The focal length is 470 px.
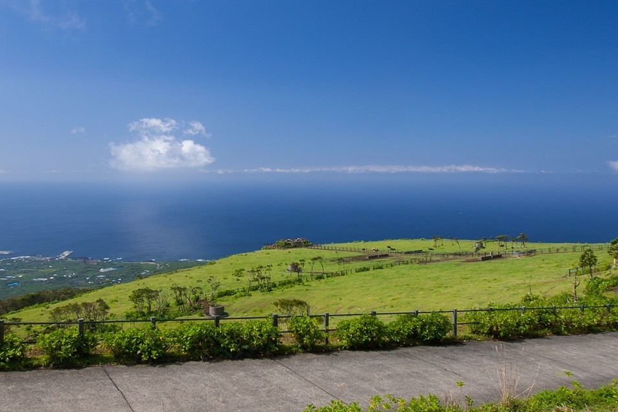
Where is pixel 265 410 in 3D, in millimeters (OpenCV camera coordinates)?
(-901, 4098, 9716)

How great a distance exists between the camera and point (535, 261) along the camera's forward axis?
50.9 m

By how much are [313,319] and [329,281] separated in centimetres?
3733

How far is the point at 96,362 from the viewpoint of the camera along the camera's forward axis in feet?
38.1

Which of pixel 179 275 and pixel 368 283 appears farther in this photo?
pixel 179 275

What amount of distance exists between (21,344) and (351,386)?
7.91 m

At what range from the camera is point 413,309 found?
106 ft

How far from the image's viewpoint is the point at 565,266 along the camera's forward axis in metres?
44.2

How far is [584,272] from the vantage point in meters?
37.8

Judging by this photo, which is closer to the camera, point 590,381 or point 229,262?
point 590,381

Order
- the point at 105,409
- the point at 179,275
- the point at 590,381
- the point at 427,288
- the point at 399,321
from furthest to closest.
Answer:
the point at 179,275
the point at 427,288
the point at 399,321
the point at 590,381
the point at 105,409

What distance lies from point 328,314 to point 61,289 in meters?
77.1

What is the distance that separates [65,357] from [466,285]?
34182 millimetres

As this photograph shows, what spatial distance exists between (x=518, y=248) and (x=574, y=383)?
65.9 meters

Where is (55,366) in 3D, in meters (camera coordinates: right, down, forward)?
(-6.02, 3.79, 11.22)

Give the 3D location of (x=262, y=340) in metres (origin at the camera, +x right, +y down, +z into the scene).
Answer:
(-1.30, 3.64, 12.99)

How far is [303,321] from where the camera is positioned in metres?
13.7

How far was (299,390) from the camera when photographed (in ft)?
35.8

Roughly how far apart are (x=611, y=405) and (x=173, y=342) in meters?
9.60

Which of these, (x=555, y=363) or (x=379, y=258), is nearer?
(x=555, y=363)

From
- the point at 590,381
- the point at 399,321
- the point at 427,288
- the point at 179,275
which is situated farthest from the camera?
the point at 179,275

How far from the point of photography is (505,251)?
67.6m

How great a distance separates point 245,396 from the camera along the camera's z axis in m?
10.4
